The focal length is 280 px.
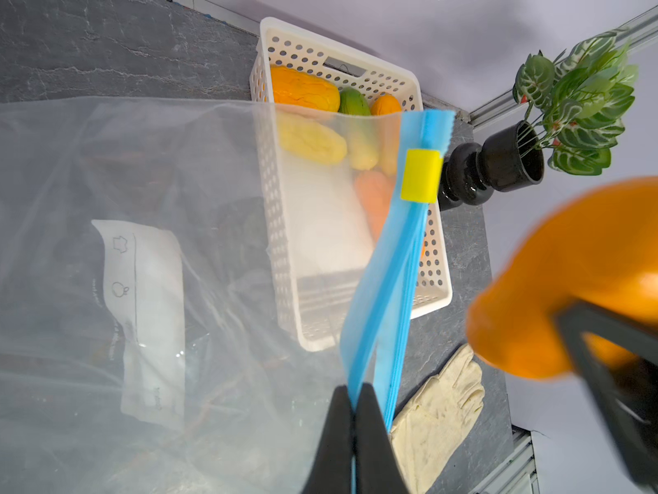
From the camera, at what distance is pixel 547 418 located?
1.940 ft

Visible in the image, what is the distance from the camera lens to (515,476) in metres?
0.576

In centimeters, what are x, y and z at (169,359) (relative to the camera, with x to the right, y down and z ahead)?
(-15.0, 9.9, 27.3)

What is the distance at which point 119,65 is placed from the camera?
0.302 metres

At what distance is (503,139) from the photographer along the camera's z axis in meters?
0.390

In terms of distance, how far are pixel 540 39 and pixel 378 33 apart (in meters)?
0.302

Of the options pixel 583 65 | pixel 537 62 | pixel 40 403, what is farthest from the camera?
pixel 537 62

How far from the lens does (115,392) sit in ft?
0.880

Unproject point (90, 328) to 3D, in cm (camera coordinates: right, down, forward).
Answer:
(-21.4, 6.9, 26.5)

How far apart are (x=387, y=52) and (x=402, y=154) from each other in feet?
1.603

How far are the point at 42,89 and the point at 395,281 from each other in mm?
364

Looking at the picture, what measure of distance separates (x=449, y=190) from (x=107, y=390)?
1.676 ft

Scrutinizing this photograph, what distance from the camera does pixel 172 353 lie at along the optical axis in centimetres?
27.5

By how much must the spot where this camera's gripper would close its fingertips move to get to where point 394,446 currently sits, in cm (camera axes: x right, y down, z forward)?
(9.3, 22.9, 31.6)

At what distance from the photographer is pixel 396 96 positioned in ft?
1.454

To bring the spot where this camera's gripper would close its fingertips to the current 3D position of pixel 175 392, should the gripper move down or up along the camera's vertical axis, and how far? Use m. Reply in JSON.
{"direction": "down", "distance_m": 0.079}

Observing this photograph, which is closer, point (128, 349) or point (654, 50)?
point (128, 349)

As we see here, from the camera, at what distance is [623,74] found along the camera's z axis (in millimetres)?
290

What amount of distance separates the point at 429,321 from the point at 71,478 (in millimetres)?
473

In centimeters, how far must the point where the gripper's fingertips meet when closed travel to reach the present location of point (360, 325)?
2.5

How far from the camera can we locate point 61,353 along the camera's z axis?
10.06 inches

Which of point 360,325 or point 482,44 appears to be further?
point 482,44

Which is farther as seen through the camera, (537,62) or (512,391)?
(512,391)

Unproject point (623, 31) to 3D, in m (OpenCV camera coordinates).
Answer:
(0.516, -0.354, 0.447)

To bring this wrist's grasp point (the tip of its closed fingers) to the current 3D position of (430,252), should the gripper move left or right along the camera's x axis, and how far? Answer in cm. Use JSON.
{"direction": "right", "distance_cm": 15.0}

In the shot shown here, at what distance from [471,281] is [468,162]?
0.830 feet

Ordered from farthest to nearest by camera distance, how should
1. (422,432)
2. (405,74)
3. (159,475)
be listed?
(422,432) > (405,74) > (159,475)
